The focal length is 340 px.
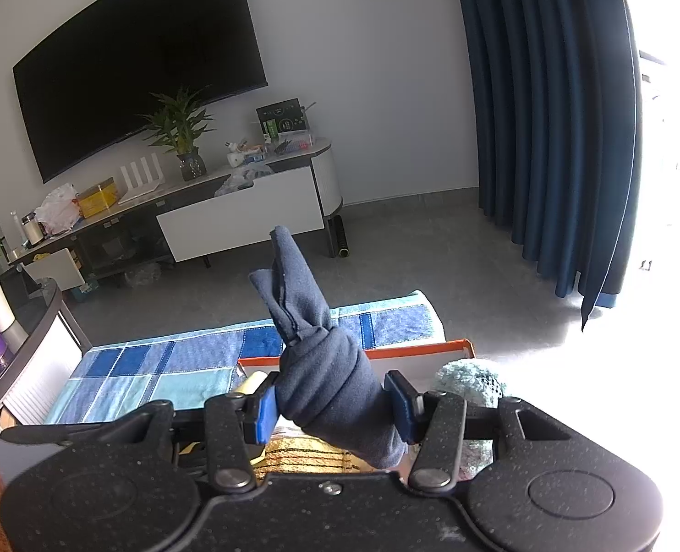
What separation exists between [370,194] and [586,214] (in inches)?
40.22

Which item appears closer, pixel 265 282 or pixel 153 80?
pixel 265 282

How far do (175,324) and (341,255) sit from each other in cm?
70.6

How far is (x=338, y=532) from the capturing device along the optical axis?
0.138 ft

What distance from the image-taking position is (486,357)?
2.645 feet

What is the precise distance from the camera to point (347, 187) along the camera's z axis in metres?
1.57

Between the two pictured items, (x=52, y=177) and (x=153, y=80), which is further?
(x=52, y=177)

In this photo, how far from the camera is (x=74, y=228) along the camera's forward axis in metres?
1.25

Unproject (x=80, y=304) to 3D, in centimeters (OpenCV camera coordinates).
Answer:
(-144.7, 13.6, 150.3)

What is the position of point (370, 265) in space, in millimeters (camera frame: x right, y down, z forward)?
(115, -40, 1277)

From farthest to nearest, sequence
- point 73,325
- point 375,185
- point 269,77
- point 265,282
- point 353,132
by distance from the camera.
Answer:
1. point 375,185
2. point 353,132
3. point 269,77
4. point 73,325
5. point 265,282

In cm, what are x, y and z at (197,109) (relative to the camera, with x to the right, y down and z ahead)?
(-58.7, -70.8, 122.4)

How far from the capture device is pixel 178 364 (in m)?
0.41

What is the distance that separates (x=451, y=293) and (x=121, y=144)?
5.212 feet

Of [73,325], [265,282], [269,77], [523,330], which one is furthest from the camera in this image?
[269,77]

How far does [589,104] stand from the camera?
1.946 ft

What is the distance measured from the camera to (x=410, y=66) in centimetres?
126.2

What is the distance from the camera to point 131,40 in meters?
1.03

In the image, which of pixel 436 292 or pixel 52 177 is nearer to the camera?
pixel 436 292

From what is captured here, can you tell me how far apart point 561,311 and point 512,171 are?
1.904 ft

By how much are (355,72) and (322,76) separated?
141 millimetres

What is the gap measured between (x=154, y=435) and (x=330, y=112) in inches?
59.12

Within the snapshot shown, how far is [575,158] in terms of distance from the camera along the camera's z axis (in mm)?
697
